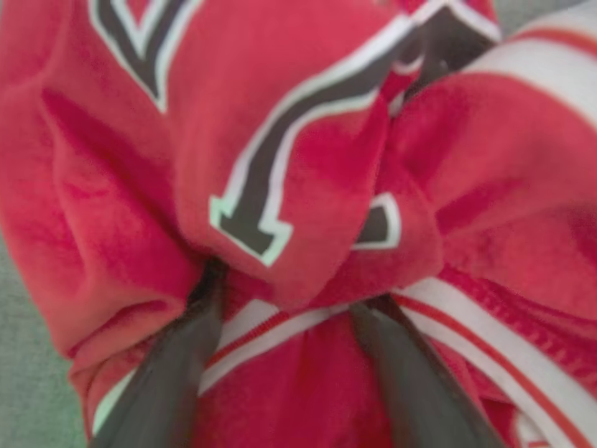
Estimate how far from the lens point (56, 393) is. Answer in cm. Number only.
9.6
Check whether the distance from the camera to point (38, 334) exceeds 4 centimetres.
yes
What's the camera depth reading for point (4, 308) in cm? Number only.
9.7
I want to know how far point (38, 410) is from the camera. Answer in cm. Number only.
9.5
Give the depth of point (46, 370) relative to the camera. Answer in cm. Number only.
9.6
